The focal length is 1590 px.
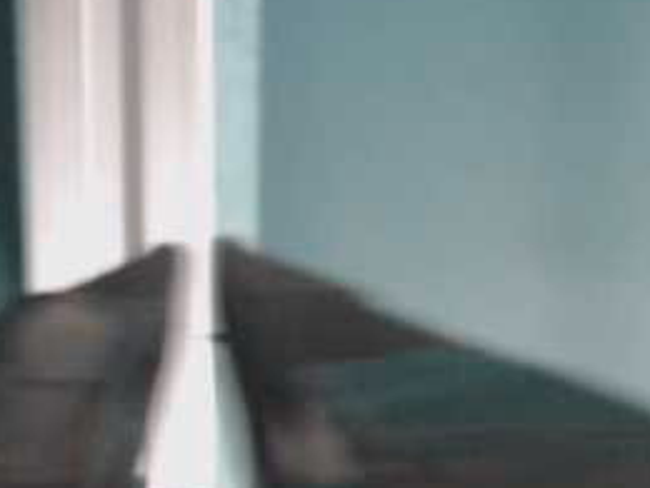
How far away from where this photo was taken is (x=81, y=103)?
23.7 cm

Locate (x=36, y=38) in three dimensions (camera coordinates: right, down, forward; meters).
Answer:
(-0.043, -0.031, 0.234)

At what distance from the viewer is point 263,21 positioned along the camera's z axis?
0.280 meters

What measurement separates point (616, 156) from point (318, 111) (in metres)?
0.054

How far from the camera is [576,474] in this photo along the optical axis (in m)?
0.083

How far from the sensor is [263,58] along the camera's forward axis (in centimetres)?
28.1

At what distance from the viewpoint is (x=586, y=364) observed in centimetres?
30.1

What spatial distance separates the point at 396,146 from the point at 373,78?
13 mm

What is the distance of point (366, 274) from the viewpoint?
0.958 feet

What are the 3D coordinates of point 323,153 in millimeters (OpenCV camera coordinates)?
(0, -16, 286)

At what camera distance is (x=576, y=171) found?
11.46 inches

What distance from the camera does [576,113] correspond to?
0.947 feet

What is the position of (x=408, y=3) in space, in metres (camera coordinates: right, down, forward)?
(0.015, -0.042, 0.281)

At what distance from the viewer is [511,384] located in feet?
0.319
